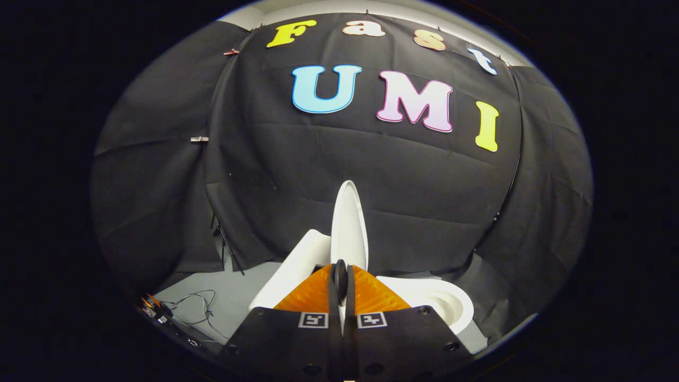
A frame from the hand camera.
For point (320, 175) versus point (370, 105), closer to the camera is point (370, 105).
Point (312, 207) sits 905mm from the camera.
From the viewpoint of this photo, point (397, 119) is 688mm away.
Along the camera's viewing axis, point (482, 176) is 704mm out.
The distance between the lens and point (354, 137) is 745mm.
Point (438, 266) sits 953mm from the camera.
